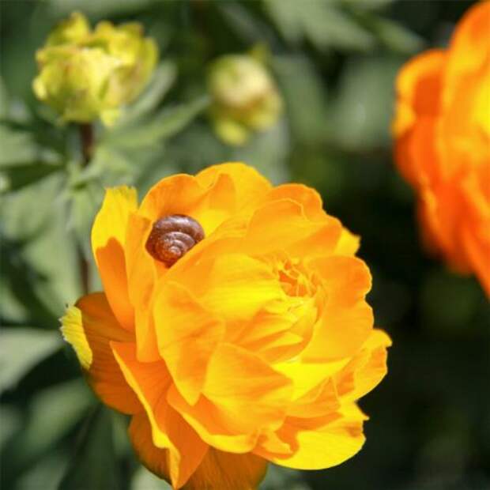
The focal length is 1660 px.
> does the orange petal at (x=141, y=284) exceed 16 centimeters in distance from the camera
yes
> Depth reading at the orange flower at (x=228, y=327)? Use centimetres. Reply in plain English.
It's roughly 25.7 centimeters from the lens.
> How far does the yellow-green bud at (x=92, y=69) lie from the point of view of this shot? Use centimetres. Reply in plain English.
Around 28.9 centimeters.
> Guess how far point (x=336, y=273) is from the lens. Use centimetres. Reply in plain English.
Approximately 27.1 centimeters.
> How far is the orange flower at (x=228, y=327) from the snail shell at (x=173, y=238)? Use centimetres. Reply in plain English.
It's about 1.7 centimeters.
> Need to know if point (x=382, y=318) is further from the camera than the snail shell at (x=173, y=238).
yes
